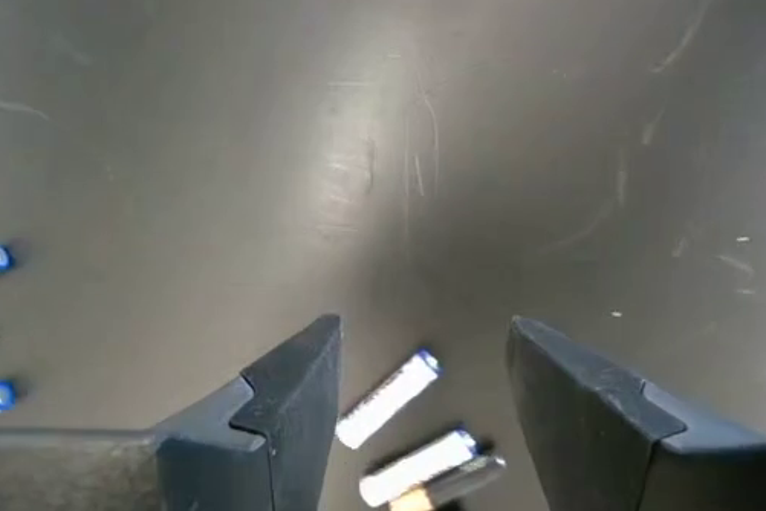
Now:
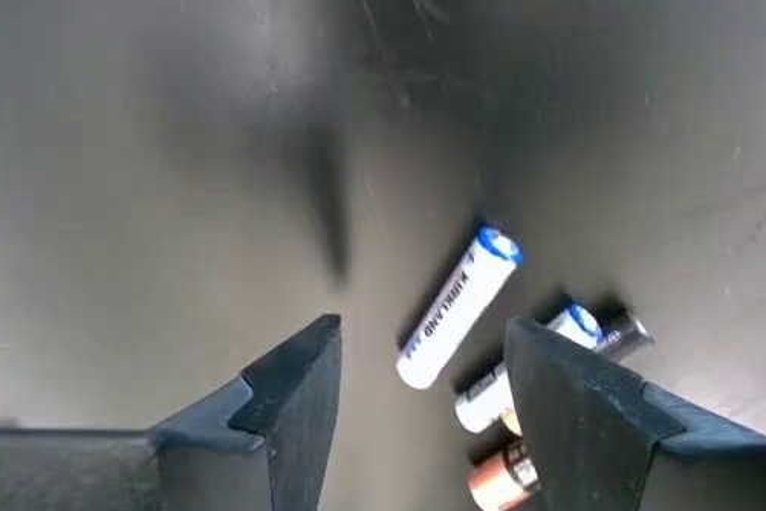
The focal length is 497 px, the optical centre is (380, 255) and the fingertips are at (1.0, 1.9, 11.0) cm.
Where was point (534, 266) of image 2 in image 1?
[447, 386]
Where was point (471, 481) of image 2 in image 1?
out of view
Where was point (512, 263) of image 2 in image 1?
[435, 375]
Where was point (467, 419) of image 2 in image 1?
[365, 494]
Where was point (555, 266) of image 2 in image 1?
[460, 397]
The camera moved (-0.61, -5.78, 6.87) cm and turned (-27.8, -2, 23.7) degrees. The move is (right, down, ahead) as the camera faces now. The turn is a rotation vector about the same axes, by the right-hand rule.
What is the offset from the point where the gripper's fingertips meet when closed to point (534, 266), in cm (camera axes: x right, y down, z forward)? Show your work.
Same point in image 1: (447, 386)
Lens distortion: small
Without the rotation = (447, 386) rotated by (27.8, 2, -23.7) degrees = (462, 104)
Shift in y = 104 − 266 = -162 px
Pixels from centre = 104 − 255 = -151 px
Depth = (focal length × move down − pixels from centre × move ahead) / shift = (497 × (-5.78) − (-151) × 6.87) / (-162) = (-2872.66 − (-1037.37)) / (-162) = -1835.29 / (-162) = 11.3 cm
Right of the camera = (x − centre x) × depth / focal length = (534 − 380) × 11.3 / 497 = 3.5 cm
Down from the camera = (y − centre y) × depth / focal length = (266 − 255) × 11.3 / 497 = 0.3 cm
From the fingertips = (right, down, depth) − fingertips = (3.5, 0.3, 11.3) − (1.0, 1.9, 11.0) = (2.5, -1.6, 0.3) cm
Between the fingers? maybe
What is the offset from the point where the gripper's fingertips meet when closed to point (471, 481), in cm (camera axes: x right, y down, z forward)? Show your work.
Same point in image 1: out of view, so can't triangulate
Estimated depth ≈ 15.9 cm
Right of the camera = (x − centre x) × depth / focal length = (471 − 380) × 15.9 / 497 = 2.9 cm
Down from the camera = (y − centre y) × depth / focal length = (481 − 255) × 15.9 / 497 = 7.2 cm
From the fingertips = (right, down, depth) − fingertips = (2.9, 7.2, 15.9) − (1.0, 1.9, 11.0) = (1.9, 5.3, 4.9) cm
Between the fingers? no
